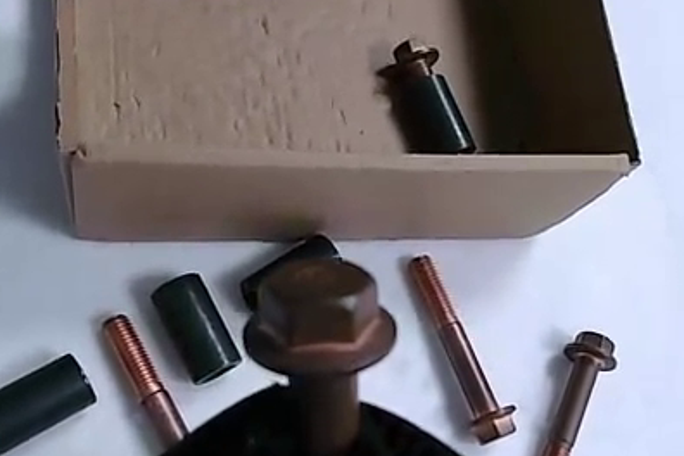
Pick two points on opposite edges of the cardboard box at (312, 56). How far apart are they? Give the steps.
Actual size ~ 19.3 cm
Endpoints: (57, 56), (615, 56)
Size in pixels = 615 - 57 = 558 px
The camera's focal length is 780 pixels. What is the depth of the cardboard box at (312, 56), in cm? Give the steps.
Distance from the camera = focal length * actual size / size in pixels = 780 * 19.3 / 558 = 27.0 cm
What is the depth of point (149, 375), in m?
0.25
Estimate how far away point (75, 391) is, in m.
0.24
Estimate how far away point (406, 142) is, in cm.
31.6
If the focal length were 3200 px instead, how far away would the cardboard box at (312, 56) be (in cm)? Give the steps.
Distance from the camera = focal length * actual size / size in pixels = 3200 * 19.3 / 558 = 110.7 cm
